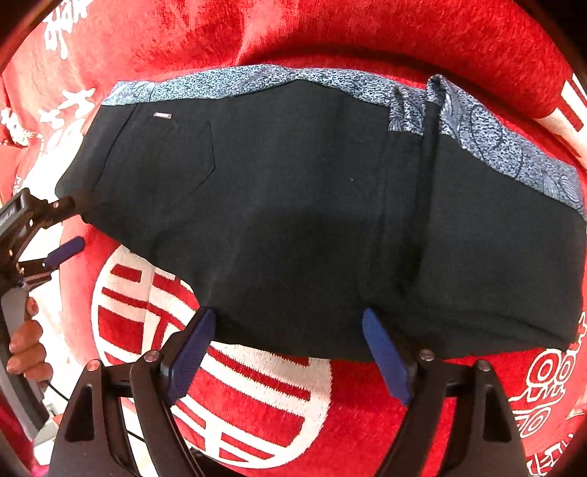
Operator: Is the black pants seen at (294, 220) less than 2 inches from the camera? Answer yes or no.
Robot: no
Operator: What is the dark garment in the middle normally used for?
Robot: It is worn to cover the lower body and legs.
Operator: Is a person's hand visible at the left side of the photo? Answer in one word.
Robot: Yes
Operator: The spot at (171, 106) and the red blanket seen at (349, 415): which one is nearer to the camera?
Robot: the red blanket seen at (349, 415)
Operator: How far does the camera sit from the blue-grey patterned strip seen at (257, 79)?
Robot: about 5.8 inches
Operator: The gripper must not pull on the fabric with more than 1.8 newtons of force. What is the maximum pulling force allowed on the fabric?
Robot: The maximum pulling force allowed is 1.8 newtons.
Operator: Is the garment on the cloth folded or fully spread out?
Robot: Partly folded
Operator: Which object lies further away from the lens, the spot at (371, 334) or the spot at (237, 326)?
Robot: the spot at (237, 326)
